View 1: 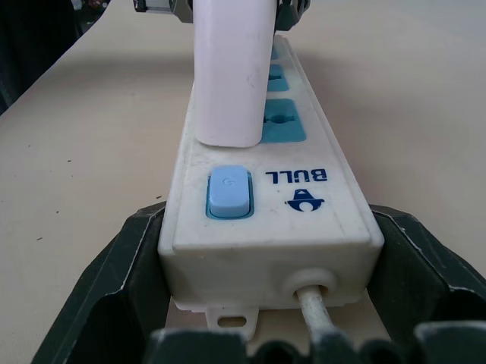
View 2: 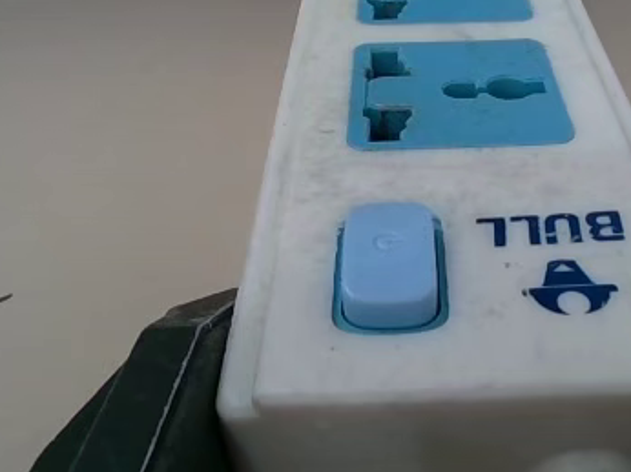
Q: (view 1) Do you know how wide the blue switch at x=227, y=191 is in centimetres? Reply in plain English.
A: I'd estimate 1.2 centimetres.
